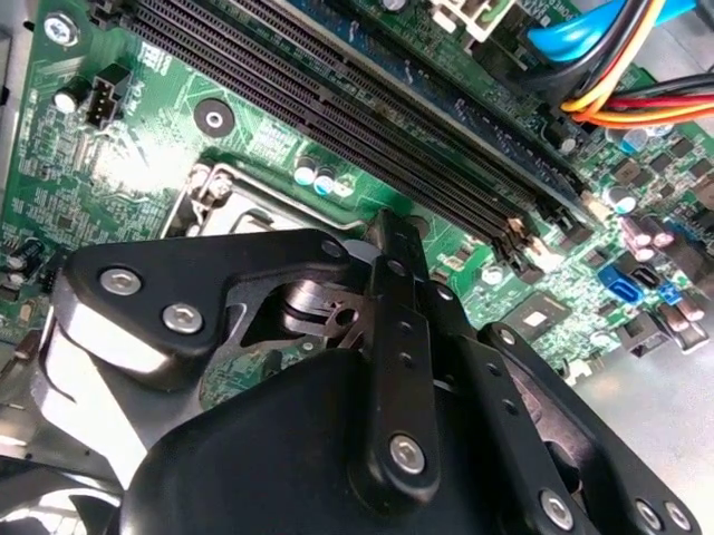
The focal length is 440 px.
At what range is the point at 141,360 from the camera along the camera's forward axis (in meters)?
0.069

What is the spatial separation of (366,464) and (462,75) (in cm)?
10.8

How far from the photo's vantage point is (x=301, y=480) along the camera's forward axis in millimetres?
62

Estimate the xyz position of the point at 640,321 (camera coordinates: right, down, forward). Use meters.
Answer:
(0.120, 0.024, 0.184)

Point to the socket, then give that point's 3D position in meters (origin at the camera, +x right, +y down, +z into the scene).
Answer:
(219,191), at (-0.045, -0.024, 0.145)

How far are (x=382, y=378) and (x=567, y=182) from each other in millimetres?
88

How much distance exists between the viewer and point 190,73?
0.407 ft

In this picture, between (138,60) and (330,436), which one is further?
(138,60)

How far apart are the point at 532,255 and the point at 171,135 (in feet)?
0.396

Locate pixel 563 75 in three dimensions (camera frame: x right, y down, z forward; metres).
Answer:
(0.042, -0.038, 0.088)

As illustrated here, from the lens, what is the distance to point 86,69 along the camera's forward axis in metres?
0.123

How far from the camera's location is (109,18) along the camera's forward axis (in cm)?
10.3

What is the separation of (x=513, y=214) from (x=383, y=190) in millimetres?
45

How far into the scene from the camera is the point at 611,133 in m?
0.133

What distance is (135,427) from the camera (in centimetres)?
6.7

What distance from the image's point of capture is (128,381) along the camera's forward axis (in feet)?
0.234

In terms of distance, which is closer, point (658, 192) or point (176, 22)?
point (176, 22)

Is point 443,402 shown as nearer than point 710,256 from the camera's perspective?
Yes
